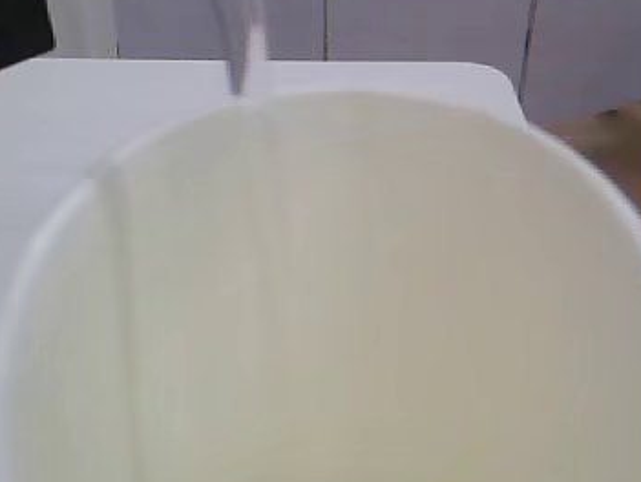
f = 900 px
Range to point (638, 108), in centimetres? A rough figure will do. 241 cm.
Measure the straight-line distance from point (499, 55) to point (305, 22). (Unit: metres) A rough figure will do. 0.46 m.
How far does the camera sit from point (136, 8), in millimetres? 1827 mm.
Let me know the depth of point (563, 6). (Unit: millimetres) 2031 mm.
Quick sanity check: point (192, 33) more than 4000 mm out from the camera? No.
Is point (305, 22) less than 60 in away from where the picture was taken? No.
